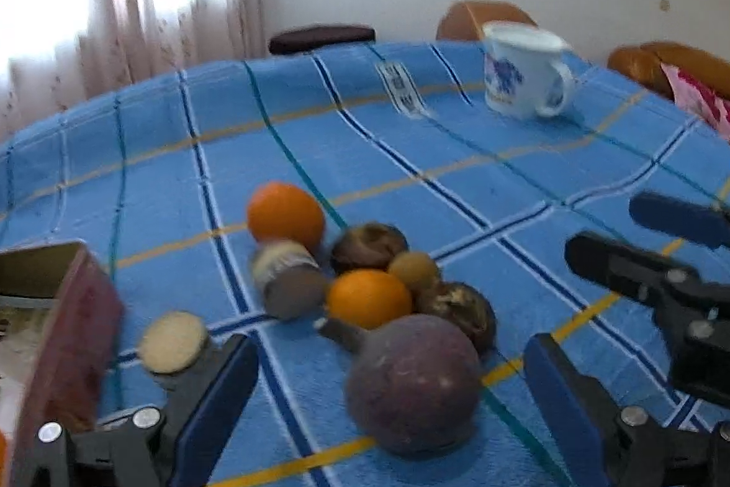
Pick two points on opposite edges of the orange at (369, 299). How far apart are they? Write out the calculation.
Physical span ≈ 3.7 cm
Opposite edges: (326, 299), (411, 299)
Span in the image = 411 - 326 = 85 px
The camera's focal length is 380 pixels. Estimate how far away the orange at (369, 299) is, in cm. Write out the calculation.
Distance from the camera = focal length × physical span / span in the image = 380 × 3.7 / 85 = 16.5 cm
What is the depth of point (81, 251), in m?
0.144
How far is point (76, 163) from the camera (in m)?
0.285
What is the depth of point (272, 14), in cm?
210.0
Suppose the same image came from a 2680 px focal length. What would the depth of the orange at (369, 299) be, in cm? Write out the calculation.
Distance from the camera = focal length × physical span / span in the image = 2680 × 3.7 / 85 = 116.7 cm
